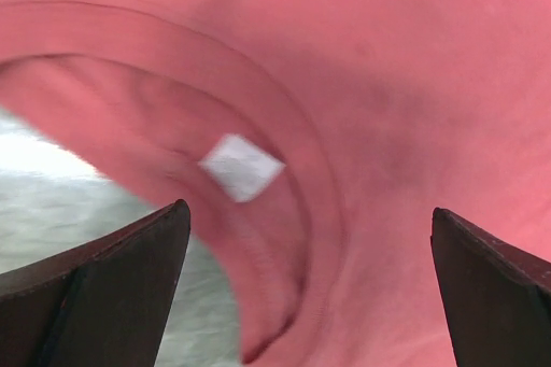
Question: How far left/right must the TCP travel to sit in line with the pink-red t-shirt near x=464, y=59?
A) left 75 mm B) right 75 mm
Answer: B

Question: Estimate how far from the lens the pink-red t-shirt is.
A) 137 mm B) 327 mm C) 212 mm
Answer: C

